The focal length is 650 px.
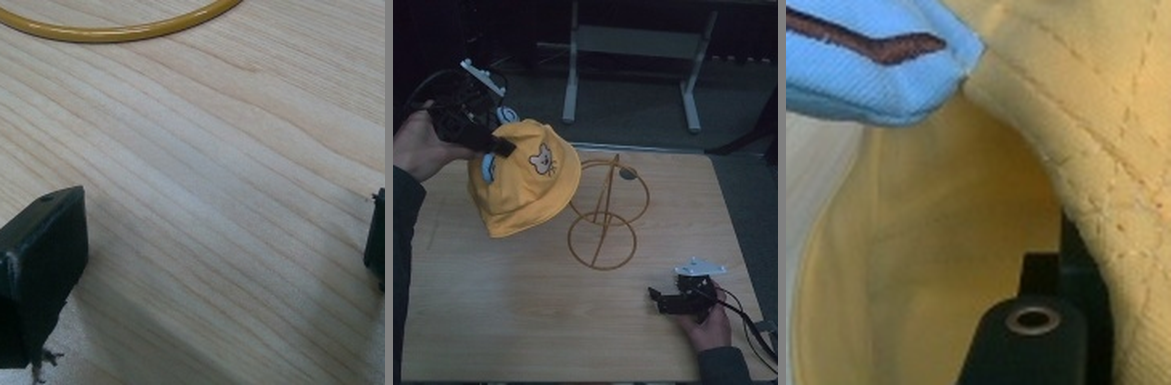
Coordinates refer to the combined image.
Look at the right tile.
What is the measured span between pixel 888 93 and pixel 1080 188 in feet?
0.103

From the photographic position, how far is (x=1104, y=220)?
83 millimetres

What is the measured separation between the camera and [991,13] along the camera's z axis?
0.337 feet

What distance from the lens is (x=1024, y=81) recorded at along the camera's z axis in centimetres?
9.4

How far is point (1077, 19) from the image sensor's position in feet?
0.318

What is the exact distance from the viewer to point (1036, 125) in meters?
0.092

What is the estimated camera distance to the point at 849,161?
458 millimetres

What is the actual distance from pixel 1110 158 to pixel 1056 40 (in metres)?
0.021

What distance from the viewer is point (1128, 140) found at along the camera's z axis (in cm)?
8.8

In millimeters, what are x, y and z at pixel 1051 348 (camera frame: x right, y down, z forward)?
(8, 17, 70)

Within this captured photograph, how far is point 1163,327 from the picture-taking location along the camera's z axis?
0.076 meters

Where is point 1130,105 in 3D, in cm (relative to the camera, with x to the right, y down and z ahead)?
(2.2, -1.2, 9.0)

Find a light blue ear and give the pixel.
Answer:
(814,22)
